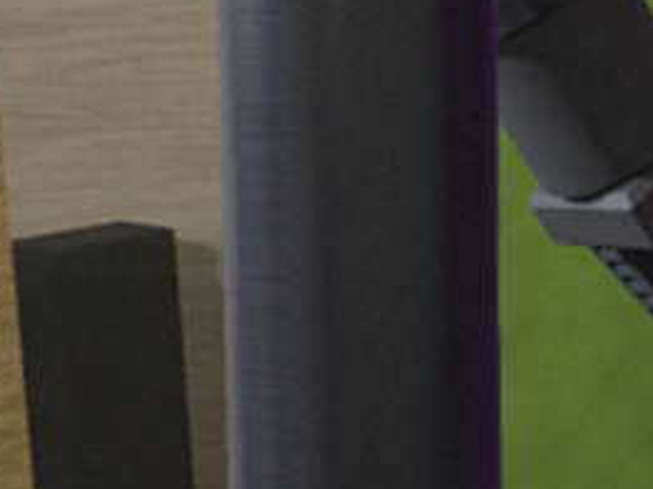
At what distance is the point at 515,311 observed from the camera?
1.98 meters

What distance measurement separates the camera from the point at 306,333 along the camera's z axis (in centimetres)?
69.7

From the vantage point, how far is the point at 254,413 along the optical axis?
71.0 cm

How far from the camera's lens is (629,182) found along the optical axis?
0.92m

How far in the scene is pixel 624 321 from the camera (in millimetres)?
2056

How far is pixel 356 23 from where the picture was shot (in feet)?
2.25

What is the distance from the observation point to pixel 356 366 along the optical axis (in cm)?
69.5

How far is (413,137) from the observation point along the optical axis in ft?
2.27
